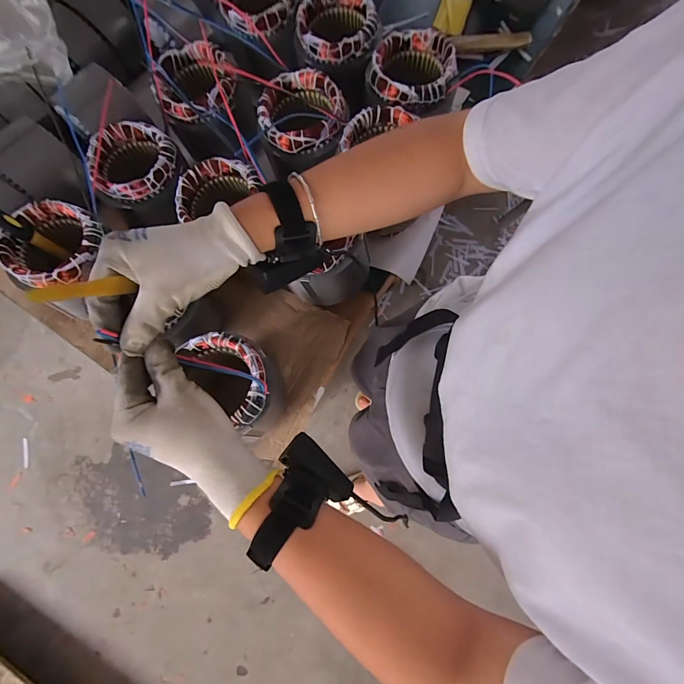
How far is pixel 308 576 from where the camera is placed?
0.810 ft

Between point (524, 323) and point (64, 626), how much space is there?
5.657ft

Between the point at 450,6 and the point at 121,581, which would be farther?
the point at 121,581

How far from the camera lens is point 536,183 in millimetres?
270

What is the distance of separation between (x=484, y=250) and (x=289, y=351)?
123.4 centimetres

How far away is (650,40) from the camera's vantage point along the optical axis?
20.0cm

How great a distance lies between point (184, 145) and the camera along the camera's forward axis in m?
0.697

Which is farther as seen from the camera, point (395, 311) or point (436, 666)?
point (395, 311)

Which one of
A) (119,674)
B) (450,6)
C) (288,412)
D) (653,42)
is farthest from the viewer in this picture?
(119,674)

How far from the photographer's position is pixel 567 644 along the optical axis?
0.194 m

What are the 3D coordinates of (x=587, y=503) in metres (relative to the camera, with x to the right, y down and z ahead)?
(0.120, 0.079, 0.175)

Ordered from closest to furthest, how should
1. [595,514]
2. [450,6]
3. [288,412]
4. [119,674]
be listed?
[595,514] → [288,412] → [450,6] → [119,674]

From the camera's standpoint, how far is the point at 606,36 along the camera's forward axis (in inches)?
66.41

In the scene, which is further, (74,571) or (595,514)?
(74,571)

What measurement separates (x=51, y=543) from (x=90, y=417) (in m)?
0.438

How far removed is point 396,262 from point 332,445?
2.767 feet

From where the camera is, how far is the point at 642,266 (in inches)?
7.04

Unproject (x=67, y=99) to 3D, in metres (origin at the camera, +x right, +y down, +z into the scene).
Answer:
(-0.490, -0.433, 0.641)

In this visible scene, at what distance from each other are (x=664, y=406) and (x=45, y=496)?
5.831 ft

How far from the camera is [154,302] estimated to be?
266mm

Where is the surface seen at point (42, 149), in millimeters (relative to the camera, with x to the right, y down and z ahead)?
(-535, -343, 640)

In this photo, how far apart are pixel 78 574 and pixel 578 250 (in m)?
1.690

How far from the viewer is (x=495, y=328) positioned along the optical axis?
25.3 cm
